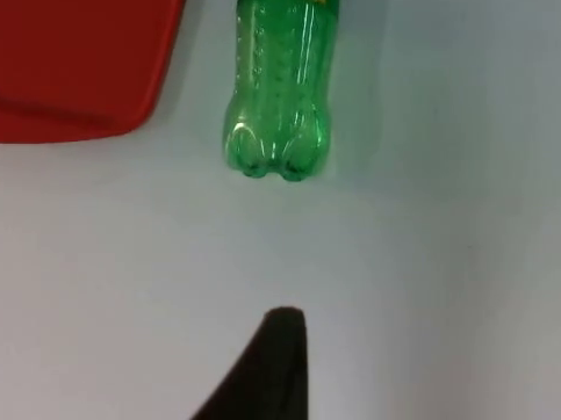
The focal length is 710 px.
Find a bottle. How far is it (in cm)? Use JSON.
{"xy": [277, 123], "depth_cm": 39.7}
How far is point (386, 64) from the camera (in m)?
0.453
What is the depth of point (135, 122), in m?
0.441
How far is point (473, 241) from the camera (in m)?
0.429
